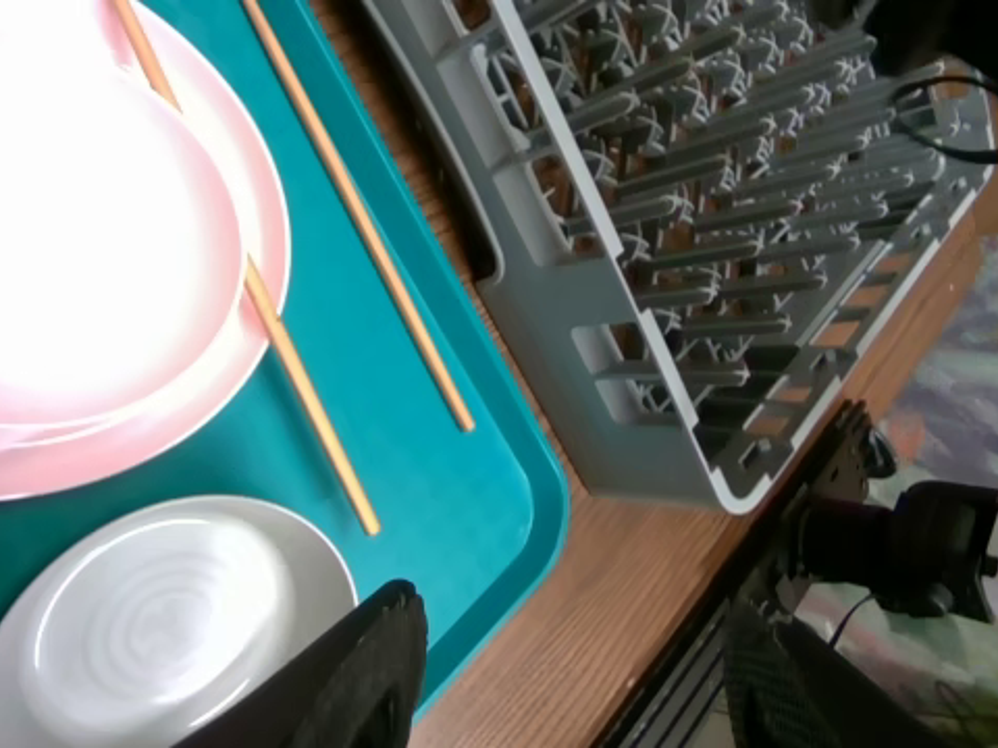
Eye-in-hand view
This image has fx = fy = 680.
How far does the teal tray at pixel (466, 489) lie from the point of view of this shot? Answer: The teal tray has a depth from the camera of 36.3 cm.
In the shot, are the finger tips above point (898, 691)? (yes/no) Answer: Yes.
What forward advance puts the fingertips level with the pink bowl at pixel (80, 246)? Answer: For the fingertips to be even with the pink bowl at pixel (80, 246), the arm must advance 17.1 cm.
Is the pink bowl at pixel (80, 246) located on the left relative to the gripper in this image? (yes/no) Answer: yes
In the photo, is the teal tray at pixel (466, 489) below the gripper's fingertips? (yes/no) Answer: No.
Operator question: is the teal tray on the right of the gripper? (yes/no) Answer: no
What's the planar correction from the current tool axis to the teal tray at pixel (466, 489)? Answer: To line the gripper up with the teal tray at pixel (466, 489) in its own frame, it should move 6.0 cm left and 14.2 cm down.
